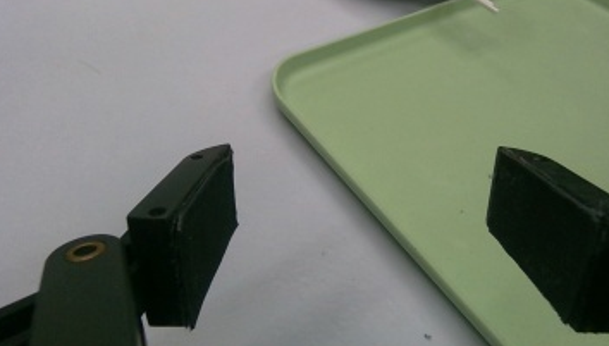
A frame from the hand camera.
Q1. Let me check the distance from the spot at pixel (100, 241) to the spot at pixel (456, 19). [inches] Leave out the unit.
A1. 13

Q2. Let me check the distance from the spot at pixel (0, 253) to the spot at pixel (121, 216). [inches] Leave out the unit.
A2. 2

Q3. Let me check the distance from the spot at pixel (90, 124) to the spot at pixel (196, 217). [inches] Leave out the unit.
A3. 7

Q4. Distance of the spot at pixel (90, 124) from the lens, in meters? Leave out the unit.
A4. 0.21

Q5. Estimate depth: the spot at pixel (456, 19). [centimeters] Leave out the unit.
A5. 31

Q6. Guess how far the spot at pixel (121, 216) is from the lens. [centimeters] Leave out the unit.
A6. 18

